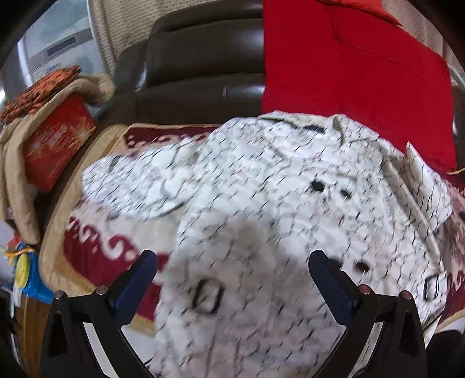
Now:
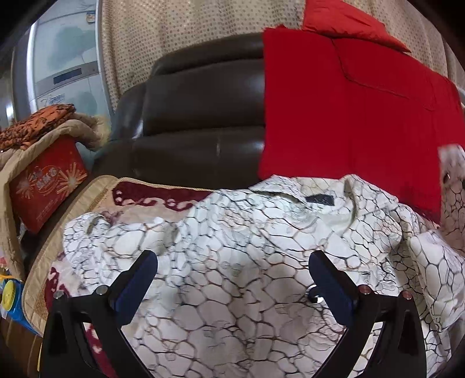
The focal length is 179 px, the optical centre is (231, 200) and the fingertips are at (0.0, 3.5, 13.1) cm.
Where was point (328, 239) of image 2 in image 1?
[323, 152]
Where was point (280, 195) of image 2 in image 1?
[282, 122]
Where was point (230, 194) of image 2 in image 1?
[243, 119]
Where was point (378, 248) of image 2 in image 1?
[363, 166]
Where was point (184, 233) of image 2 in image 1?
[206, 152]
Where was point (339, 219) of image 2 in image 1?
[330, 143]
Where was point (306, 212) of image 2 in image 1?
[304, 134]
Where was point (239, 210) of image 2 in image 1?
[252, 131]
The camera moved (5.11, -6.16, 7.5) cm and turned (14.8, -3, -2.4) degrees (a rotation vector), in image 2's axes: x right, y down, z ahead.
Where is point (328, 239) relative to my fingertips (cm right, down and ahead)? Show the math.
In image 1: (323, 152)
Lens distortion: too large to triangulate
Depth ~ 23.7 cm
Right of the camera ~ 14.6 cm
Down from the camera ~ 5.9 cm
Offset = (right, down, depth) - fingertips = (14.6, 5.9, 23.7) - (0.0, 3.5, 13.1) = (14.6, 2.4, 10.6) cm
Between the fingers? no
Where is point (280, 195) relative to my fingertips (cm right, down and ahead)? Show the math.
In image 1: (282, 122)
Lens distortion: too large to triangulate
Depth ~ 30.1 cm
Right of the camera ~ 8.4 cm
Down from the camera ~ -0.8 cm
Offset = (right, down, depth) - fingertips = (8.4, -0.8, 30.1) - (0.0, 3.5, 13.1) = (8.4, -4.3, 17.0) cm
Between the fingers? no
